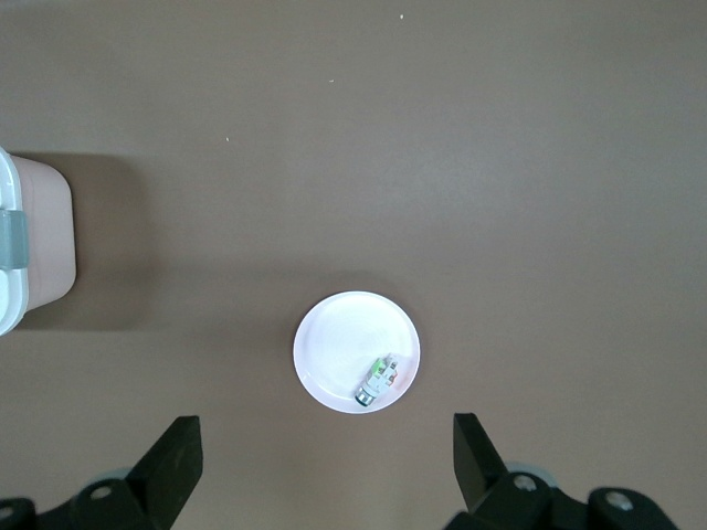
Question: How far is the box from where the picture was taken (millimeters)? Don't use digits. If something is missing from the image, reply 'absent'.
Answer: five hundred twenty millimetres

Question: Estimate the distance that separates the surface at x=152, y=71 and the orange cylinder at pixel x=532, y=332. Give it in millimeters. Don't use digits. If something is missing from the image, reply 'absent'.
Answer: absent

